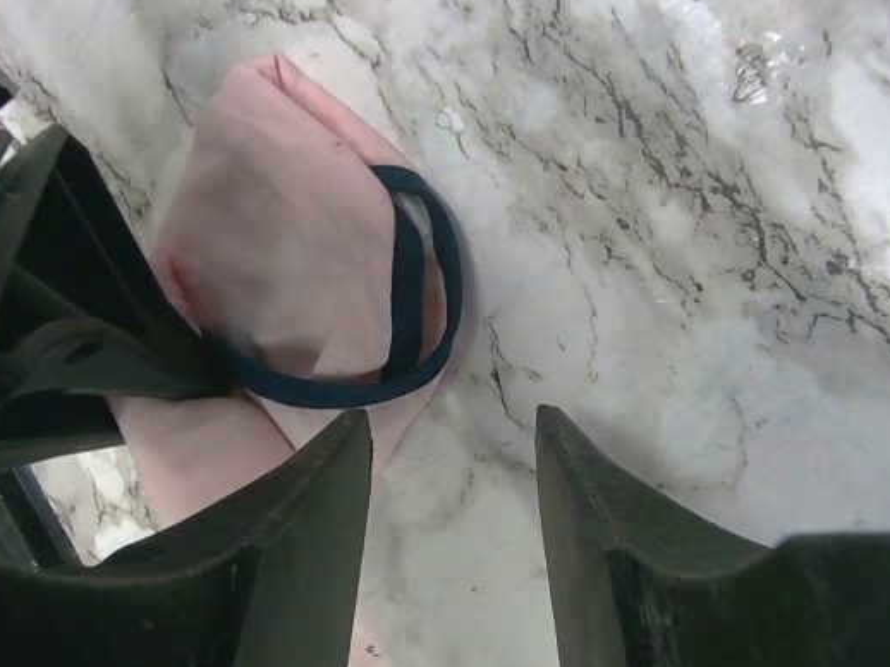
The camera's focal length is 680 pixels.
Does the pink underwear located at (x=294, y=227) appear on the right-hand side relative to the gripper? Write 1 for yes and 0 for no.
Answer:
0
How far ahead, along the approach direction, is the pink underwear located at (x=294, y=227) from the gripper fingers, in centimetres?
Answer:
5.4cm
